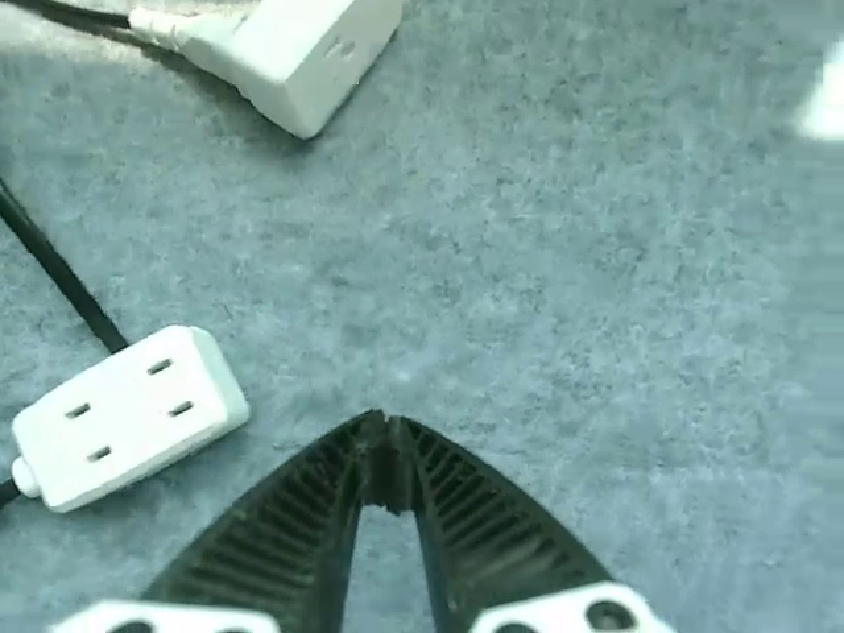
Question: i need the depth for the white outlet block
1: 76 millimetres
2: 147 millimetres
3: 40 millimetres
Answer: 2

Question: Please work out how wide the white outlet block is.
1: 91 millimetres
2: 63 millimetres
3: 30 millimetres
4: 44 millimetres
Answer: 3

